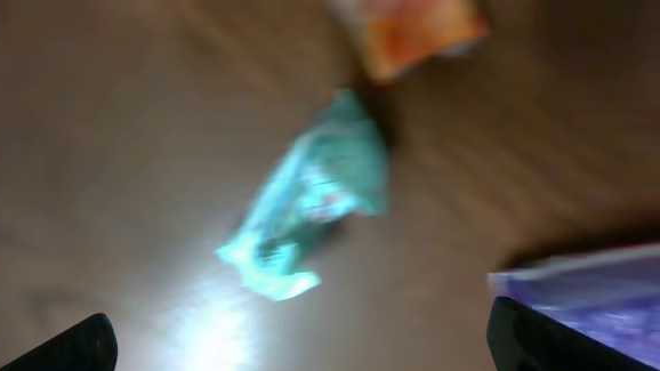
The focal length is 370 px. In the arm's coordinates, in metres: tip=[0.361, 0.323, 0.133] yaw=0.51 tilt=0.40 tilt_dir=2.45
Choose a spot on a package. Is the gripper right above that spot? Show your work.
Package: at (326, 183)
Going straight down, the gripper lands at: (325, 247)
Offset right in the picture: about 0.003 m
Offset up in the picture: about 0.040 m
Picture right, in the arm's axes = (cos(yaw), sin(yaw)) = (cos(0.51), sin(0.51)) = (0.873, 0.488)
Picture up, in the arm's axes = (-sin(yaw), cos(yaw)) = (-0.488, 0.873)
Move = offset right * picture right + offset up * picture up = 0.003 * (0.873, 0.488) + 0.040 * (-0.488, 0.873) = (-0.017, 0.036) m
New position = tip + move = (0.361, 0.323) + (-0.017, 0.036) = (0.344, 0.359) m
Distance to move = sqrt((-0.017)^2 + 0.036^2) = 0.040 m
Lined up (within 0.02 m)? 0.040 >= 0.02, so no
